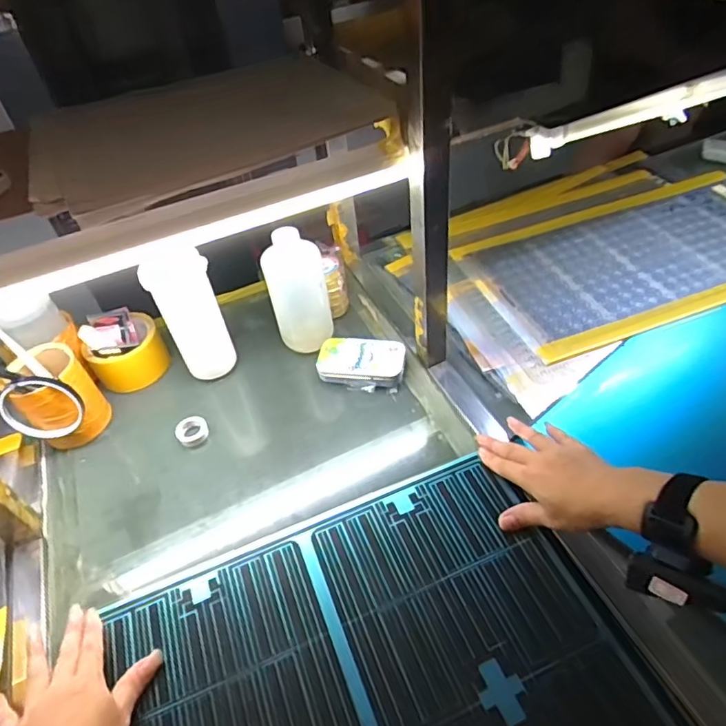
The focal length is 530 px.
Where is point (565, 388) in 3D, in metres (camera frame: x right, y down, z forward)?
(0.246, 0.030, 0.645)

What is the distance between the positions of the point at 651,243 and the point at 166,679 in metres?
0.828

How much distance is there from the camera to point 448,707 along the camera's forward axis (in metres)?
0.430

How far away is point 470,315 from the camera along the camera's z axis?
0.735 m

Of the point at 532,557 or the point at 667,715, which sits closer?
the point at 667,715

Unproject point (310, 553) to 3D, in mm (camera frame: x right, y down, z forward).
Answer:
(-52, 189, 527)

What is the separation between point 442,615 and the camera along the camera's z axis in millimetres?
480

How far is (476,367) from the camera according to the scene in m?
0.679

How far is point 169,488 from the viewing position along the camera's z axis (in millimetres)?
605

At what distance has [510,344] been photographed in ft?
2.276

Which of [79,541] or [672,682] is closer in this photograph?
[672,682]

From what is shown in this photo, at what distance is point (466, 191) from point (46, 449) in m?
0.662

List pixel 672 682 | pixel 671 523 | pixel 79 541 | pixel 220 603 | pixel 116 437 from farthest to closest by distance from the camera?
pixel 116 437, pixel 79 541, pixel 220 603, pixel 672 682, pixel 671 523

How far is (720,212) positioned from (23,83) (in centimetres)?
134.0

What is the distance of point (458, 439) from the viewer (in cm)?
61.2

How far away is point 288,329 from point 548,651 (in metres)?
0.460

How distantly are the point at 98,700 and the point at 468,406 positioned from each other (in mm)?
454

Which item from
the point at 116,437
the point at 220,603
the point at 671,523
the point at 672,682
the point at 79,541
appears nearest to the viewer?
the point at 671,523

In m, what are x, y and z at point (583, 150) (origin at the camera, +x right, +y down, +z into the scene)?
(0.536, -0.518, 1.297)

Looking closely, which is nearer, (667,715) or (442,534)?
(667,715)

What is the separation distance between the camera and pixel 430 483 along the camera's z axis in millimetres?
571

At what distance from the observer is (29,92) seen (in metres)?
1.130

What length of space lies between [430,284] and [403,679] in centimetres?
38.0
